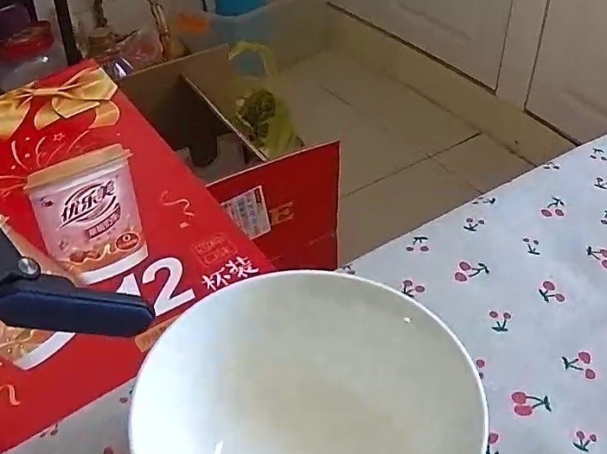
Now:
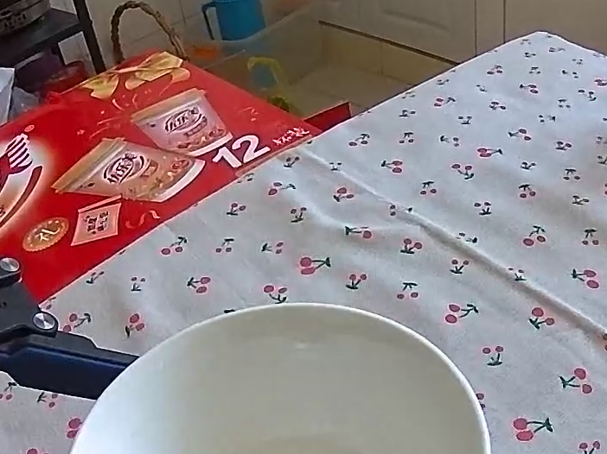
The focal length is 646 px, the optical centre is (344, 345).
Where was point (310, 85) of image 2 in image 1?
[302, 76]
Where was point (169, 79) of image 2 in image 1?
[92, 121]
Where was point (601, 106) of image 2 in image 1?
out of view
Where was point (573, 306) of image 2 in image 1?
out of view
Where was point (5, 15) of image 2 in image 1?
out of view
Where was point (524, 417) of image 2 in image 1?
out of view
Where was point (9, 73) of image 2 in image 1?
out of view
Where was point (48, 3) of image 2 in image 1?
out of view
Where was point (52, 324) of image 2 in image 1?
moved
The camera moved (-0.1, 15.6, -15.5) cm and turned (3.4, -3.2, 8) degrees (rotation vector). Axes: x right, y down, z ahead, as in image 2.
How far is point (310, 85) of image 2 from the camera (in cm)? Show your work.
Same point in image 1: (302, 76)
Lens distortion: too large to triangulate
Estimated depth ≈ 165.3 cm
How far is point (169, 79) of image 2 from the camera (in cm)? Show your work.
Same point in image 1: (92, 121)
Lens distortion: too large to triangulate
Estimated depth ≈ 59.2 cm
